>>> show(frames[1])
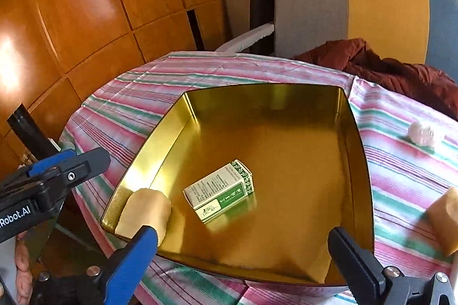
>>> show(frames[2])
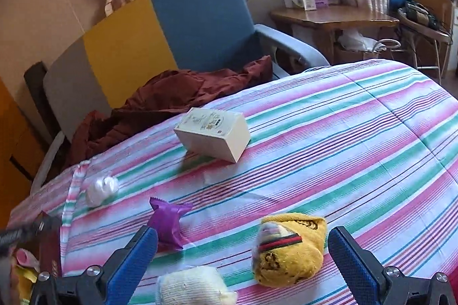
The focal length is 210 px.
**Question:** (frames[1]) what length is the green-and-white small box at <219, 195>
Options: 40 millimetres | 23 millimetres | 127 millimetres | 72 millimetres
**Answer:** 72 millimetres

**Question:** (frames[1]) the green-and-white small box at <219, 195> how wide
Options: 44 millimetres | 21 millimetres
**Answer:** 44 millimetres

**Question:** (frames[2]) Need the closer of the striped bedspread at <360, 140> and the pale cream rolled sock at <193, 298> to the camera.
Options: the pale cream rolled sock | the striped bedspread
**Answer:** the pale cream rolled sock

